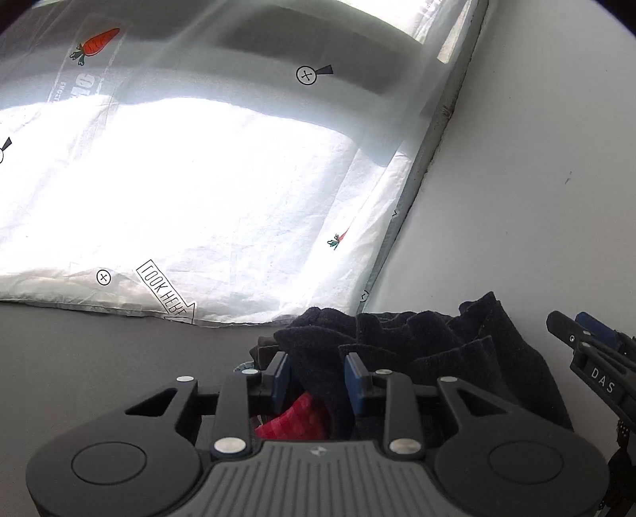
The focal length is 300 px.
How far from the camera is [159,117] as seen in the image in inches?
11.76

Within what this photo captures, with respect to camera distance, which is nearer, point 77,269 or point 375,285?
point 77,269

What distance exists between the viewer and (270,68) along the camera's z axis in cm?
30.2

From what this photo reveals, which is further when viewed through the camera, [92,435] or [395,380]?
[395,380]

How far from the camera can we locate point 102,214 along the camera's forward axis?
0.356m

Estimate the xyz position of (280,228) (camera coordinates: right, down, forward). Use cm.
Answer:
(-5.7, -9.6, 46.0)

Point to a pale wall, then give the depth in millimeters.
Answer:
(517, 199), 307 millimeters

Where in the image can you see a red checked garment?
(298,418)

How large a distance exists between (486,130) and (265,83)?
1.055 ft

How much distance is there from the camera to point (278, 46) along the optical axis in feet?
0.926

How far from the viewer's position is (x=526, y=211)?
295 millimetres

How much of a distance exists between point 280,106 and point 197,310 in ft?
1.189

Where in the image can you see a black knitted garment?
[437, 350]

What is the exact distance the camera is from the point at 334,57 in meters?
0.309

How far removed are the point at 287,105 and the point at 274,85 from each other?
0.110ft

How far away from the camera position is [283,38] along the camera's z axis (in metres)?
0.277

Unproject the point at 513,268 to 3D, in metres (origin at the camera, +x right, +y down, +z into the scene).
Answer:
(0.248, -0.027, 0.314)

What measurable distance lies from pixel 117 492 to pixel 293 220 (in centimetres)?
44.3

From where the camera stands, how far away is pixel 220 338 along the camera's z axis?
1.626 ft

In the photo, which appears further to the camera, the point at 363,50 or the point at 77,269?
the point at 77,269
